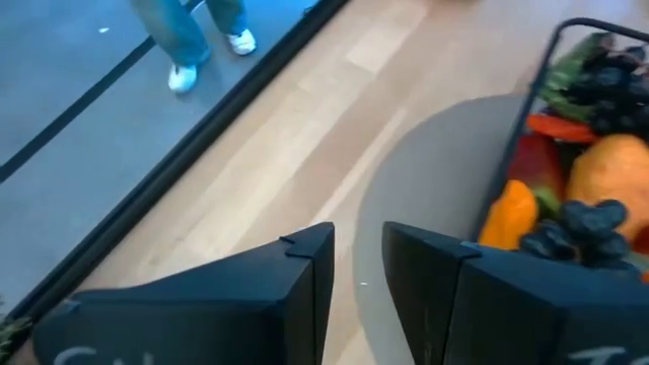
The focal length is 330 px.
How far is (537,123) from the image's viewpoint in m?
0.284

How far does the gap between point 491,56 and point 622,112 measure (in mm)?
193

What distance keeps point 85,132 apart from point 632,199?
1691 millimetres

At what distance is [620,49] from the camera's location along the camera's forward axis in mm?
237

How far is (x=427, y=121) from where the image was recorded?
368 millimetres

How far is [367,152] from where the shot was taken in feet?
1.176

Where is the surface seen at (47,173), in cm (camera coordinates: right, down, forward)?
(-111.7, -4.8, 129.5)

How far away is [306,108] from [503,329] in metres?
0.359

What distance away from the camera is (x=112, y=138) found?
1.346 m

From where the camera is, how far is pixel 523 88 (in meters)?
0.380

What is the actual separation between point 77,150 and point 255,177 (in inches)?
53.84

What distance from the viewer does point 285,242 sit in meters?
0.076

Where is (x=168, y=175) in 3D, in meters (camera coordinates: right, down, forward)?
(-0.169, -0.011, 0.348)

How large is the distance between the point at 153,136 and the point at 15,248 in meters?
0.619

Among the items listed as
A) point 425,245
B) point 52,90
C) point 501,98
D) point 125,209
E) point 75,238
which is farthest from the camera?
point 52,90

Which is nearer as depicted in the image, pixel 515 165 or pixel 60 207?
pixel 515 165

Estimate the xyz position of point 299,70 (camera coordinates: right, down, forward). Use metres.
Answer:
(-0.034, -0.144, 0.410)

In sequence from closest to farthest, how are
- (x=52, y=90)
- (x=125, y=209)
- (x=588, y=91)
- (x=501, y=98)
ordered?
(x=588, y=91), (x=125, y=209), (x=501, y=98), (x=52, y=90)

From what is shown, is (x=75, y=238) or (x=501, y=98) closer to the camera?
(x=501, y=98)

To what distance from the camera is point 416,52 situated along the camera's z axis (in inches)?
16.17

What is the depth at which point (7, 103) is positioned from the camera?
1.442 metres

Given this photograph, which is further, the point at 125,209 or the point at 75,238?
the point at 75,238

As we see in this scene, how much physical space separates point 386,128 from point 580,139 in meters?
0.177
